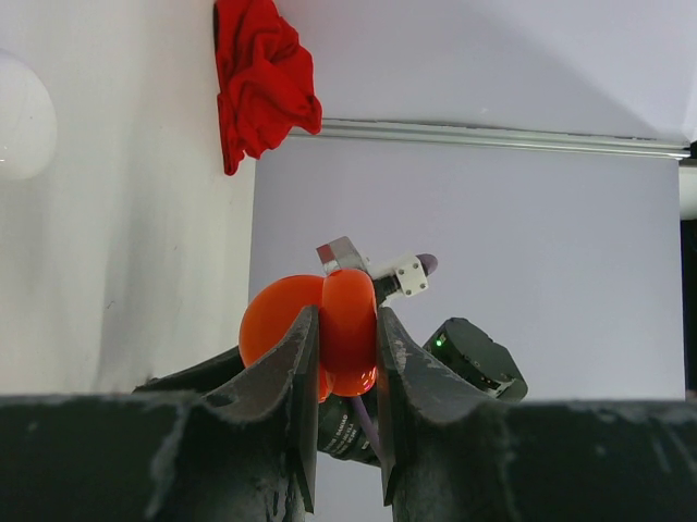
The point at (366, 185) and the point at (106, 271) differ in depth, and the closer of them is the point at (106, 271).
Judging by eye, the point at (335, 447) is 10.6 in from the camera.
The z-distance from the camera to the point at (377, 230) is 34.0 in.
The distance from the camera to the point at (325, 318) comes out to 5.6 in.
